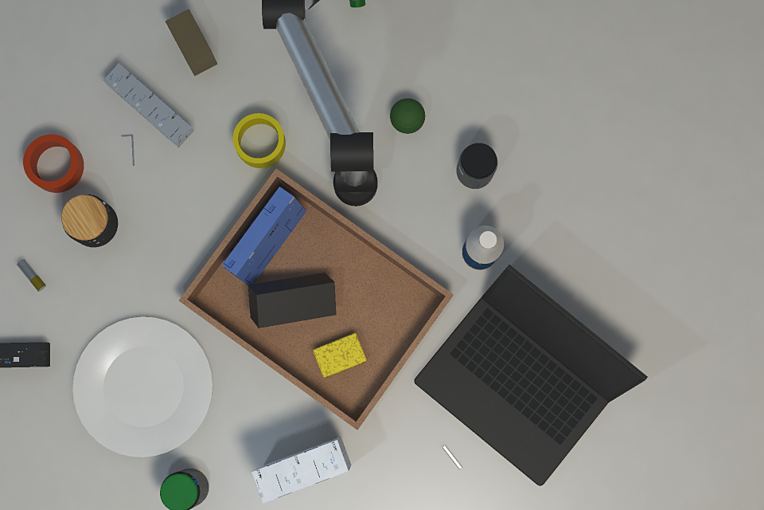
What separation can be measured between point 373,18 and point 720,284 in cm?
83.1

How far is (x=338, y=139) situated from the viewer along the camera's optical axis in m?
2.02

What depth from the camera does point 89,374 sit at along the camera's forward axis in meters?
2.35

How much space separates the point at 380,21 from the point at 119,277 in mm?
698

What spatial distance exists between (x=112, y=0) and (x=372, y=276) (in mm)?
734

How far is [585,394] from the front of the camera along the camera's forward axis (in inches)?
92.30

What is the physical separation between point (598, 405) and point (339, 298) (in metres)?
0.52

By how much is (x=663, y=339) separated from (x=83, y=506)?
3.672 ft

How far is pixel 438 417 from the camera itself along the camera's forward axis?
2.35 metres

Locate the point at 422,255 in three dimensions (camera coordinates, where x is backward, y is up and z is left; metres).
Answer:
(-2.387, -0.001, -0.077)

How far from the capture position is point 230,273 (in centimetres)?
237.8

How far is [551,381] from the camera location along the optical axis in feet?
7.70

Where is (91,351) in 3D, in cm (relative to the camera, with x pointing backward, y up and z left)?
(-235.0, -17.8, 53.8)

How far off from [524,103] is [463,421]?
61.4cm

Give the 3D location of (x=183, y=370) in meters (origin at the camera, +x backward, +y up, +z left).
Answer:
(-2.354, -0.214, 0.369)

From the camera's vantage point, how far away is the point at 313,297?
2295 mm

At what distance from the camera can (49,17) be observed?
2438mm

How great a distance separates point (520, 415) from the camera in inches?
92.14
